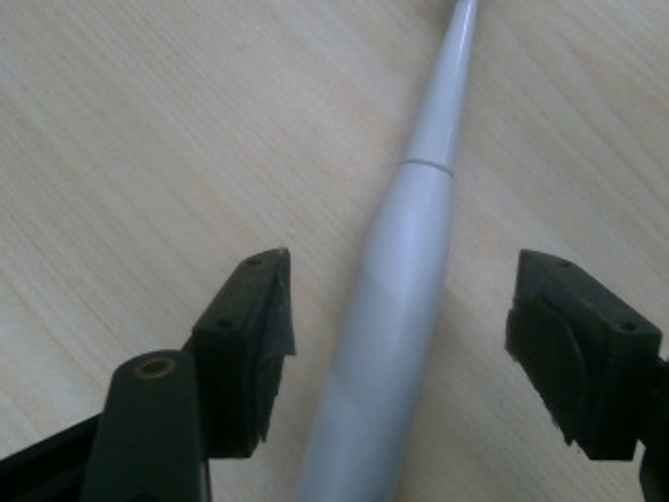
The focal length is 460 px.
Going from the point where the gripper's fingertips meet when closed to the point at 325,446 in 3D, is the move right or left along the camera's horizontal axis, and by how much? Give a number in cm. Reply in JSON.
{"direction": "left", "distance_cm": 1.8}

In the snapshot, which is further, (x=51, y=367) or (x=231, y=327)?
(x=51, y=367)

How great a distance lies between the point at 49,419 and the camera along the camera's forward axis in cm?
13.8

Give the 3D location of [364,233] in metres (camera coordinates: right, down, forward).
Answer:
(0.010, -0.006, 0.142)

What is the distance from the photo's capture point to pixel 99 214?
146 millimetres

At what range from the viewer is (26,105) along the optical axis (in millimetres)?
151

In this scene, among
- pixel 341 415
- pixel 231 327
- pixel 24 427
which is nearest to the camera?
pixel 231 327

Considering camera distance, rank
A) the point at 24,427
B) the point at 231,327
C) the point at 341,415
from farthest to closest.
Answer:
the point at 24,427, the point at 341,415, the point at 231,327

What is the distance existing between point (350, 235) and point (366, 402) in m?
0.051

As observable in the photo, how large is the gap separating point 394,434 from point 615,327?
66 mm

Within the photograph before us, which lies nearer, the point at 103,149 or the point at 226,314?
the point at 226,314

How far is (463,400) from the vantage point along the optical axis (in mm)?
134

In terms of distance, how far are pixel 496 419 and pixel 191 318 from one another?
9.7cm

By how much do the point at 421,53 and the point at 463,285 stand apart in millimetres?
78

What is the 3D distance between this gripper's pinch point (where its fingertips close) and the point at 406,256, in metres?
0.010

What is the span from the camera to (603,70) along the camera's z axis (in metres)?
0.146

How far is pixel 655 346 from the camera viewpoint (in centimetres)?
6.4

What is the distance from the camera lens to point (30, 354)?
0.141 m

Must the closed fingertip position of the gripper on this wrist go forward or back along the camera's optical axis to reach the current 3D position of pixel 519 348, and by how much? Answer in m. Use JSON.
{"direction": "back", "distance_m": 0.020}

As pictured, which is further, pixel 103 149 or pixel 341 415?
pixel 103 149

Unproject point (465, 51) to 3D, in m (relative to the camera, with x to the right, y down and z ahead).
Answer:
(0.041, -0.063, 0.141)

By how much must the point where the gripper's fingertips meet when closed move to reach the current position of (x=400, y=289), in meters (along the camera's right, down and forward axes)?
(0.002, 0.004, 0.006)

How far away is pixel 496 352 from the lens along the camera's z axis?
0.446ft

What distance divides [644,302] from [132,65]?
0.181 m

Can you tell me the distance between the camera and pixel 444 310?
0.138 metres

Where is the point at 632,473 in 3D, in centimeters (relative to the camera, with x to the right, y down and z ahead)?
(8.7, 6.5, 12.7)
